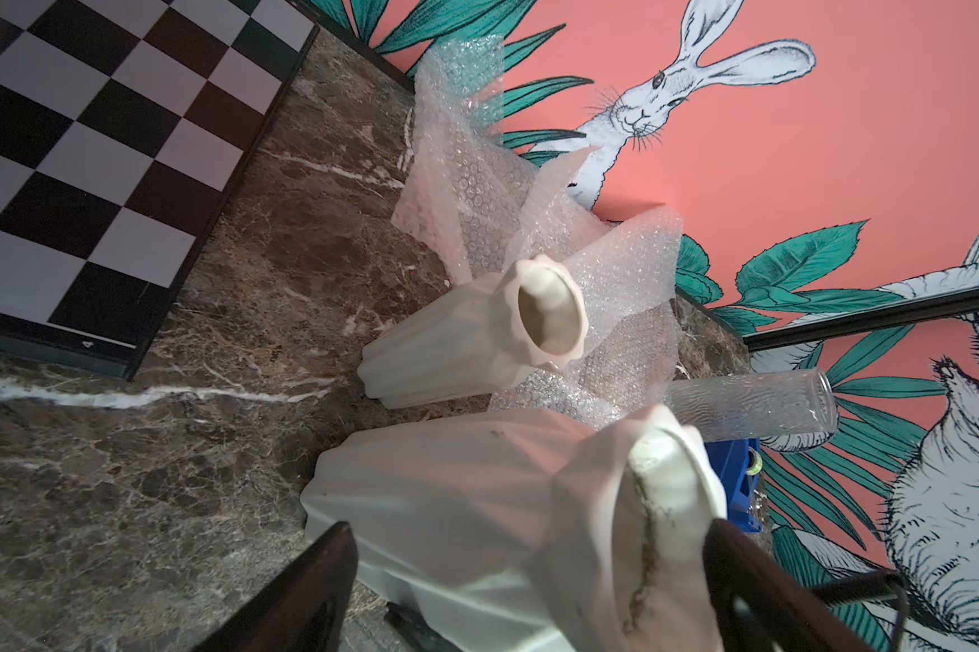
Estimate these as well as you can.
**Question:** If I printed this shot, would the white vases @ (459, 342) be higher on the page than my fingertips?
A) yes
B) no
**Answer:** A

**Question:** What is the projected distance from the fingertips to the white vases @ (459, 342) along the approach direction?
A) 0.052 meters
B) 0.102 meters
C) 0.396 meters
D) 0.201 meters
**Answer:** B

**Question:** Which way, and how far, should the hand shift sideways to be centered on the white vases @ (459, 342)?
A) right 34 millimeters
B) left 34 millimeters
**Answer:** B

